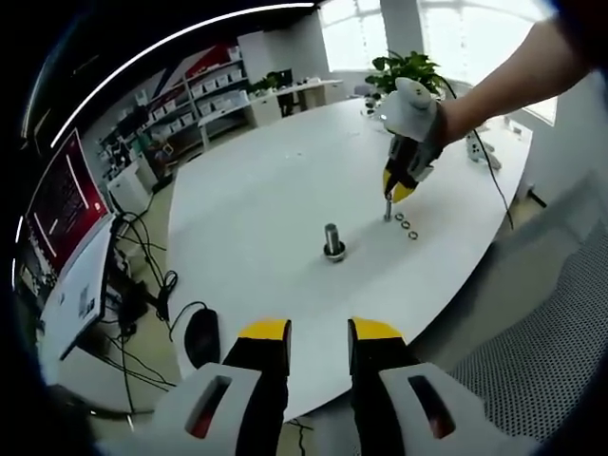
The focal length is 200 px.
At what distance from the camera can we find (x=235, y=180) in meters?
0.608

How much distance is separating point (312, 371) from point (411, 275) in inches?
8.10

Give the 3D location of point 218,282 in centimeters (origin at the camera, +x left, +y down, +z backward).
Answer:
(18.5, 9.8, -34.1)

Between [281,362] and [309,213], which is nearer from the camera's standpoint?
[281,362]

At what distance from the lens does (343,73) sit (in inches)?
119.68

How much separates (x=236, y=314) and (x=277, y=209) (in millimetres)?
252

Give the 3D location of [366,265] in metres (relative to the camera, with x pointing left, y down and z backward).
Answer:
(-0.080, 0.056, -0.316)

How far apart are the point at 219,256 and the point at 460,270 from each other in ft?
1.506

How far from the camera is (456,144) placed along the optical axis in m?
0.565

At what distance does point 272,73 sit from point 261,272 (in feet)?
13.596

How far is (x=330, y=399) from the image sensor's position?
186mm

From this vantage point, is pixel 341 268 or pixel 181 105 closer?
pixel 341 268

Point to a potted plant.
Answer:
(408,68)

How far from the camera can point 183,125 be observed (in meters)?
3.683

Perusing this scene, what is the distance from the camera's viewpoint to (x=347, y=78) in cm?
305.0

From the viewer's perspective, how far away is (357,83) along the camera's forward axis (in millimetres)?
2939

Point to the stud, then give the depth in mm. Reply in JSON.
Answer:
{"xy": [333, 240], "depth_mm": 303}

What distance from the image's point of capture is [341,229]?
1.239 ft

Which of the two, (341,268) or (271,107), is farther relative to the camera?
(271,107)
